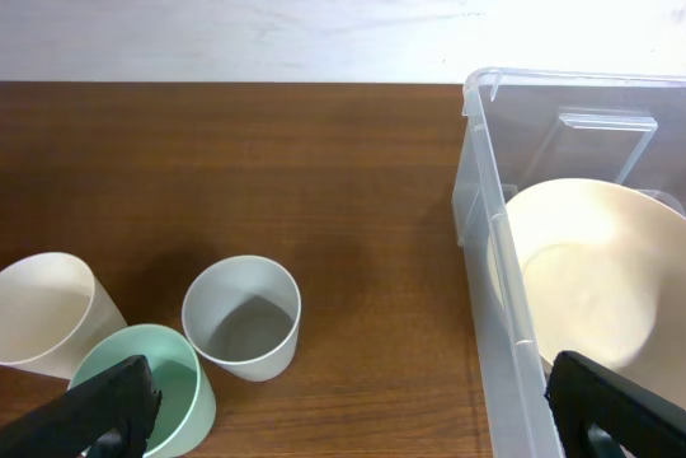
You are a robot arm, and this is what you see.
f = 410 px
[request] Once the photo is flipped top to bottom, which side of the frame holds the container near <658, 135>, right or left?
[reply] right
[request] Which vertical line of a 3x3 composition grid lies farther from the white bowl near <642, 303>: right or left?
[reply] left
